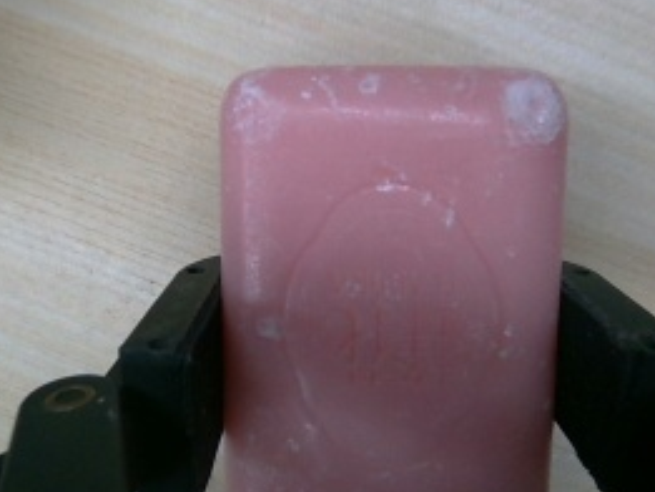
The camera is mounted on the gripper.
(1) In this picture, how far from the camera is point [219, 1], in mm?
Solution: About 122 millimeters.
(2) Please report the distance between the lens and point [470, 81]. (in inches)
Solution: About 3.0 inches.
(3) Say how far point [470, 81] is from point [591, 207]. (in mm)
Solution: About 57 millimeters.
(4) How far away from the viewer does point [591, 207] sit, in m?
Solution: About 0.117 meters.
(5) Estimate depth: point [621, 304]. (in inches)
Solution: About 3.1 inches.
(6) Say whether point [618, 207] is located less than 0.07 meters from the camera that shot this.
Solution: Nope.
